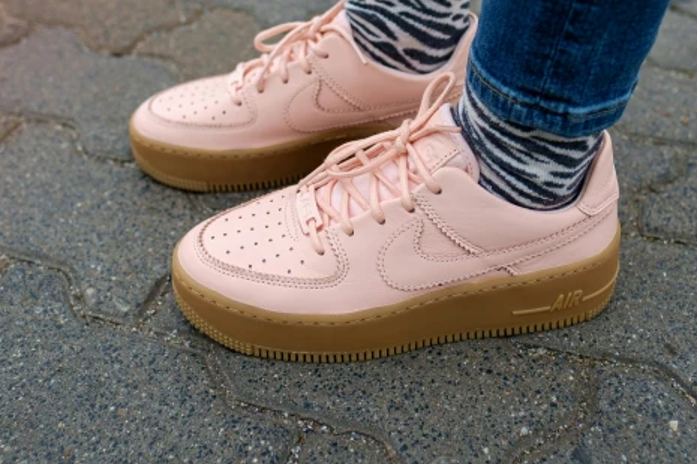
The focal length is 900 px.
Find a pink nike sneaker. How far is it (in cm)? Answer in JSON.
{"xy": [397, 252], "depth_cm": 51.2}
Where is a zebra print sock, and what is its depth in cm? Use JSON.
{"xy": [525, 157], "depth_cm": 48.5}
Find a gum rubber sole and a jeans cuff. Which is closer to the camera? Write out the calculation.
Gum rubber sole: at (409, 318), depth: about 52.3 cm
Jeans cuff: at (543, 108), depth: about 45.2 cm
Comparison: 45.2 < 52.3
Closer: jeans cuff
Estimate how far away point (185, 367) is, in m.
0.52
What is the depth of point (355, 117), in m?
0.62
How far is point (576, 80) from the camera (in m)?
0.44
